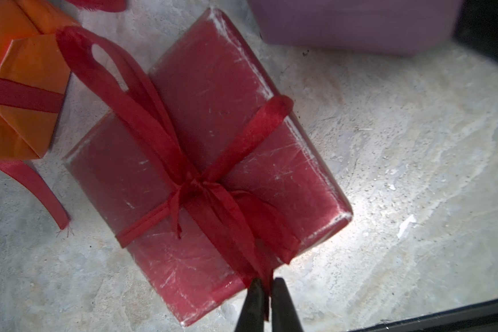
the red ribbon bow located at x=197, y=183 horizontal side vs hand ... left
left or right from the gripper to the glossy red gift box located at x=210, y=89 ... left
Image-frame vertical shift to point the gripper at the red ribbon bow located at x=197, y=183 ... up
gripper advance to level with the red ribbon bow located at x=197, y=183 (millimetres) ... 32
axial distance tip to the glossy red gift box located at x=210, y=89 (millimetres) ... 52
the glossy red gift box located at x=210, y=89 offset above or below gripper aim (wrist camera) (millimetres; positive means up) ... 80
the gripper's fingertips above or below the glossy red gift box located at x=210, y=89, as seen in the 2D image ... below
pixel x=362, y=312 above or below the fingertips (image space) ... below
